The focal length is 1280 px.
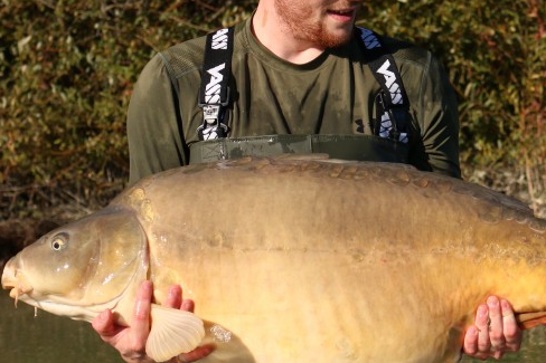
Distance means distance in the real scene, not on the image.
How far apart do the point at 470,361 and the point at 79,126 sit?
154 inches

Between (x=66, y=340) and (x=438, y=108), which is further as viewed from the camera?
(x=66, y=340)

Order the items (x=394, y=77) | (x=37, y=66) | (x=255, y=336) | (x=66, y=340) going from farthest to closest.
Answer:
(x=37, y=66)
(x=66, y=340)
(x=394, y=77)
(x=255, y=336)

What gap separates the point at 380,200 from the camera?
9.92 ft

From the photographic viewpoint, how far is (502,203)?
3041 millimetres

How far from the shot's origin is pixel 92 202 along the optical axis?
930 cm

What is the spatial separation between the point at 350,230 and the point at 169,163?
69 centimetres

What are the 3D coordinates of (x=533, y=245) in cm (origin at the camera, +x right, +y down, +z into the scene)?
(61, 15, 299)

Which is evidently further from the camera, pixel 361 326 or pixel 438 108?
pixel 438 108

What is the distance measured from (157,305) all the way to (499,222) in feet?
2.69

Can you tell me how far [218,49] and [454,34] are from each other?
537 centimetres

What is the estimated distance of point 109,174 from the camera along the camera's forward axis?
9.34m

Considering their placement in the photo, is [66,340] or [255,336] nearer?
[255,336]

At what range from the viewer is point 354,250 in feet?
9.76

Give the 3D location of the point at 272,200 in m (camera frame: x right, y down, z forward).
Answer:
(0.00, 0.04, 3.00)

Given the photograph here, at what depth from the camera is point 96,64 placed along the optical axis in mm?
8840

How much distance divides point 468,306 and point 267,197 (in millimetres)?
536

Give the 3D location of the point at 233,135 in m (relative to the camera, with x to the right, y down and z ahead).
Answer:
(-0.11, -0.12, 3.41)

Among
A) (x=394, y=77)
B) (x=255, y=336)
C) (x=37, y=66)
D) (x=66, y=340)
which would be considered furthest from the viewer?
(x=37, y=66)

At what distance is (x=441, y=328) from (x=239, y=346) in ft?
1.54

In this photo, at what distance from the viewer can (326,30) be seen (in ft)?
11.1

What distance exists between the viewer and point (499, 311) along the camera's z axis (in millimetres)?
2986

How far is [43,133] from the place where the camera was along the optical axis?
8601 millimetres
